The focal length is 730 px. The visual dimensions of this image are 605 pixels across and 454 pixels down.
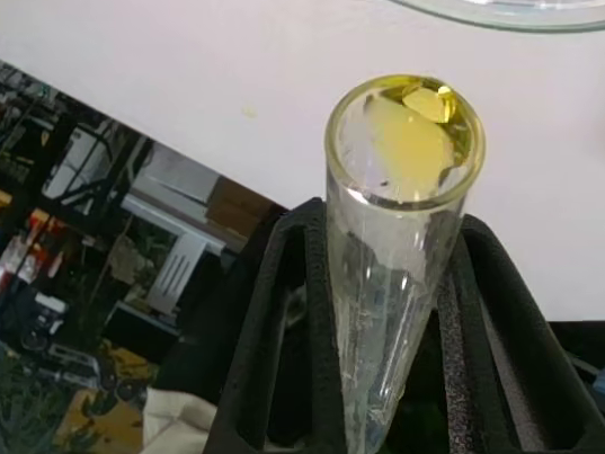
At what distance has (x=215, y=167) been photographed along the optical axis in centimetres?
49.2

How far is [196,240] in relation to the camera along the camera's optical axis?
9.623ft

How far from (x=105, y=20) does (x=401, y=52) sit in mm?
161

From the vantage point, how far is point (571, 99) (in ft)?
0.68

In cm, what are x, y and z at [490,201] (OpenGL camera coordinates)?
(8.2, 1.1, -31.3)

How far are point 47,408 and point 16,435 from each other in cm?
21.4

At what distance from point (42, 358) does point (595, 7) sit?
276.3 centimetres

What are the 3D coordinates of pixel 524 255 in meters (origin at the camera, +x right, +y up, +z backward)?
(0.110, -0.014, -0.355)

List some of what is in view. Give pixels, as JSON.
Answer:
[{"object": "glass beaker", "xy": [567, 23]}]

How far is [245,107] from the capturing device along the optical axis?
0.35m

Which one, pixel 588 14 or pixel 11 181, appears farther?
pixel 11 181

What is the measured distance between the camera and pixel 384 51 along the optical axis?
23.4cm

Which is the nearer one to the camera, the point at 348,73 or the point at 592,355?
the point at 348,73

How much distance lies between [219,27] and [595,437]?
23.1 centimetres

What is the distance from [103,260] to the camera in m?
2.90

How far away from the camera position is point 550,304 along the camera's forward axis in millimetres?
419

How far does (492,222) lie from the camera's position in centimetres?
33.5
